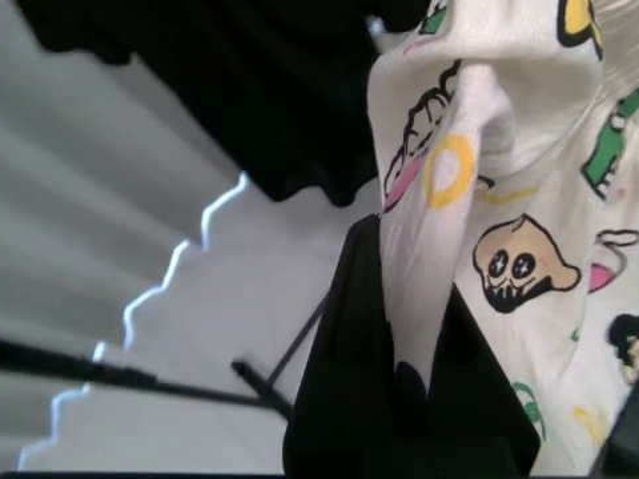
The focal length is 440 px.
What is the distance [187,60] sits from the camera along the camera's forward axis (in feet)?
2.136

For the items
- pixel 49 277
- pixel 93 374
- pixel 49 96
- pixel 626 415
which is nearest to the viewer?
pixel 626 415

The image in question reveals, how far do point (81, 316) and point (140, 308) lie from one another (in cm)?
18.9

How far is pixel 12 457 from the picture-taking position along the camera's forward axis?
1.365m

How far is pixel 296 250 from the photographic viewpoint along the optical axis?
1.329m

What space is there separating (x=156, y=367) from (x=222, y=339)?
0.244 meters

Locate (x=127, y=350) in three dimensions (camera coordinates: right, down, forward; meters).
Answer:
(-0.621, 0.361, 1.430)

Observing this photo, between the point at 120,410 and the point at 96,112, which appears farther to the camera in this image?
the point at 120,410

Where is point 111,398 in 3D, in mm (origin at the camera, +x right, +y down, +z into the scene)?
(-648, 498, 1378)

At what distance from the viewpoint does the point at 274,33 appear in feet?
2.009

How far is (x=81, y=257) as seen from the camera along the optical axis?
125.9 centimetres

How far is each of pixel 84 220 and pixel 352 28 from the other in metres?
0.954

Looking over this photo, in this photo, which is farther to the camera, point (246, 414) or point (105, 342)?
point (105, 342)

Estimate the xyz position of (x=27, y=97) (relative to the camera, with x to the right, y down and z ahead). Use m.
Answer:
(-0.652, -0.318, 0.999)

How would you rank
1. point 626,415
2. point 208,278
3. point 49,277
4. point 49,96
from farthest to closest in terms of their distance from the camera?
point 208,278, point 49,277, point 49,96, point 626,415

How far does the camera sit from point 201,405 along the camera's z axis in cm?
123.4

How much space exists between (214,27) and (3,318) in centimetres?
101.0

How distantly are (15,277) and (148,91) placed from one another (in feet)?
1.953

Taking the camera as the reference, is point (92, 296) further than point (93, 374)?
Yes

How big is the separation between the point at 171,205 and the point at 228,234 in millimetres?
203

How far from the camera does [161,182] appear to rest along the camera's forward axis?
1.333m

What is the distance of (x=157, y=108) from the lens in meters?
1.205

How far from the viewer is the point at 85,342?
1.365m
